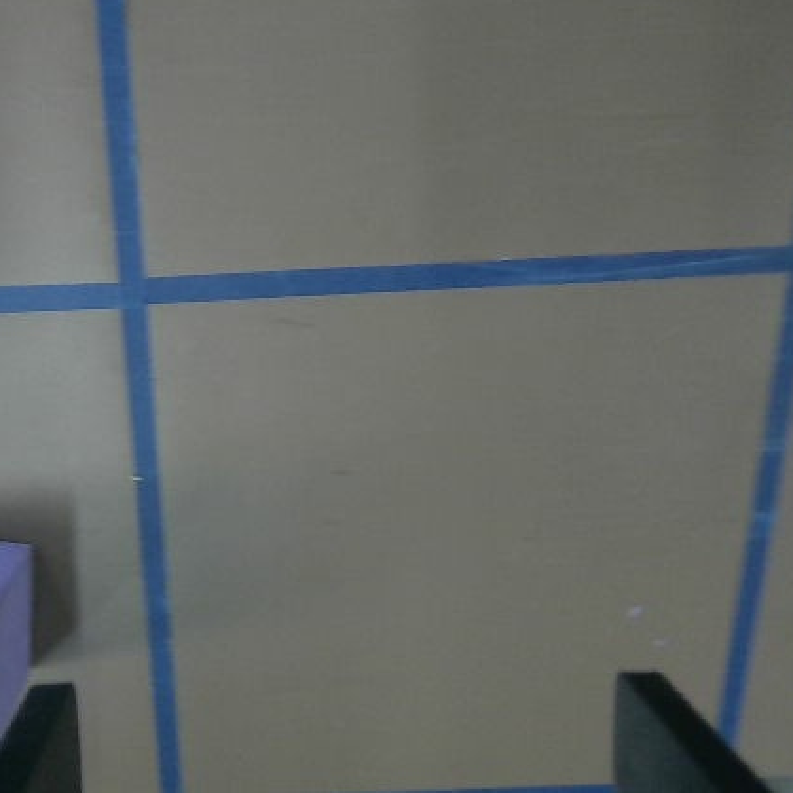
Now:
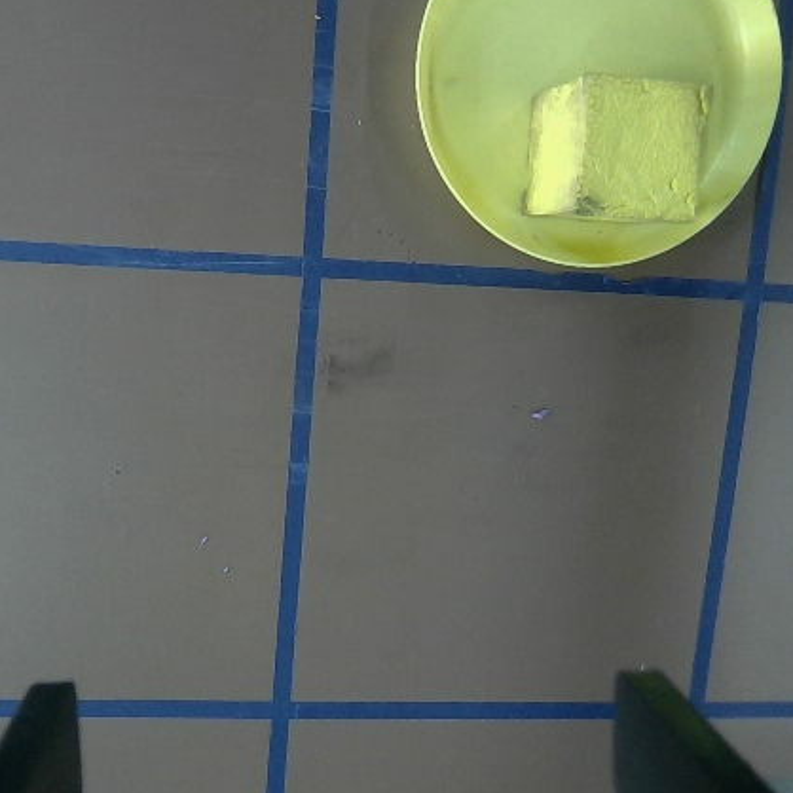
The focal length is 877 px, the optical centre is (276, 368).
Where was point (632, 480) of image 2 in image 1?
out of view
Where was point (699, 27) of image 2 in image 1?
out of view
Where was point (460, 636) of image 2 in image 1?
out of view
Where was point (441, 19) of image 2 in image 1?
out of view
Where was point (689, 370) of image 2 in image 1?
out of view
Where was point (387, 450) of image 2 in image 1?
out of view
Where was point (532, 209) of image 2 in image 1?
out of view
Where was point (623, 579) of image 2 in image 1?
out of view
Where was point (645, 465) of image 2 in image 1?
out of view
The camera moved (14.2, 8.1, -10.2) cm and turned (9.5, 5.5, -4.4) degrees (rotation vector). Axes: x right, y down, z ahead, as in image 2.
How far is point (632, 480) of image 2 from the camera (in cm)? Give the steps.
In image 1: out of view, so can't triangulate
Depth ≈ 47.7 cm
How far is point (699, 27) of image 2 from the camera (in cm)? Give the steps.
In image 1: out of view, so can't triangulate
Depth ≈ 44.0 cm
